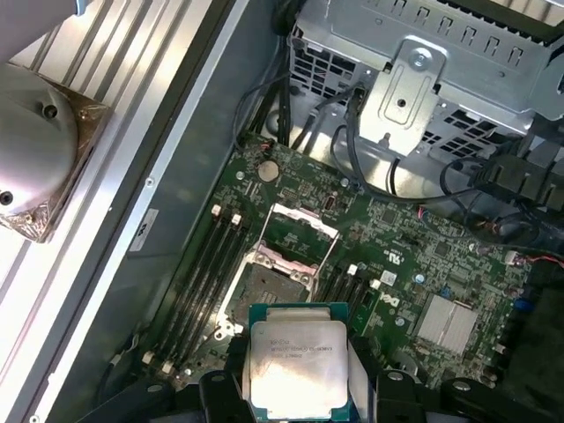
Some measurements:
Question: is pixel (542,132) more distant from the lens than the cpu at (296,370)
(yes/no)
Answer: yes

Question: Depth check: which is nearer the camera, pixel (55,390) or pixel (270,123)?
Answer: Of pixel (55,390) and pixel (270,123), the camera is closer to pixel (55,390).

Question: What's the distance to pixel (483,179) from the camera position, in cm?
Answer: The camera sees pixel (483,179) at a depth of 26.8 cm.

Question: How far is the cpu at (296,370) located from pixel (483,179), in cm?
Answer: The distance from the cpu at (296,370) to pixel (483,179) is 21.2 cm.

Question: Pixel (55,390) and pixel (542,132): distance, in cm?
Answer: The estimated distance from pixel (542,132) to pixel (55,390) is 35.5 cm.

